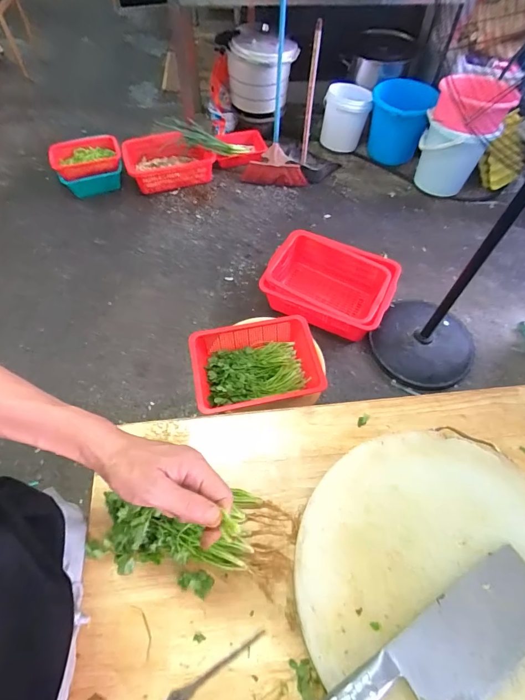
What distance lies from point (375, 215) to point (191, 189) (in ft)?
3.28

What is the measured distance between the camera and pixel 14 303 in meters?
1.78

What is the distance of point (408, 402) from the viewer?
0.61 meters

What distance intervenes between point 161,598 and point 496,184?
7.368ft

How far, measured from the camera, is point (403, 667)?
404mm

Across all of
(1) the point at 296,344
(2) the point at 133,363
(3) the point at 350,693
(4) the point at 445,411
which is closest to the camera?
(3) the point at 350,693

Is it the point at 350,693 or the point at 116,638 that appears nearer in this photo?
the point at 350,693

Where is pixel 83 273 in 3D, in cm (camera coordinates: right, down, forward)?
(-86.9, -37.2, 182.6)

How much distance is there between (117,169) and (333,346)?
147.0 cm

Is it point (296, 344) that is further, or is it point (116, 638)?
point (296, 344)

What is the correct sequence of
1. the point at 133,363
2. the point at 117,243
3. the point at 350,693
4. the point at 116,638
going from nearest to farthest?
the point at 350,693 < the point at 116,638 < the point at 133,363 < the point at 117,243

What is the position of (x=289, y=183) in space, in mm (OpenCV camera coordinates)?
(149, -902, 2040)

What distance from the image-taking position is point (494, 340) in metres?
1.51

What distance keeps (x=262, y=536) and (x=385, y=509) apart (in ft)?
0.56

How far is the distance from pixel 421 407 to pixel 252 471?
290mm

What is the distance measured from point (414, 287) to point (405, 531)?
4.747 ft

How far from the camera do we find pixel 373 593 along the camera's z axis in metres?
0.45

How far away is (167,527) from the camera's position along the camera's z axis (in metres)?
0.49

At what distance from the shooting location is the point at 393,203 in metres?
1.94

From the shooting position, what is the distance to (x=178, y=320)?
1.64m

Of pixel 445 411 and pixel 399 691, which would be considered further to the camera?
pixel 445 411

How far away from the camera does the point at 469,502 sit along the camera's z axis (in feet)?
1.64

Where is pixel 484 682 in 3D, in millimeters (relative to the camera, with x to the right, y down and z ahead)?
(240, 360, 407)
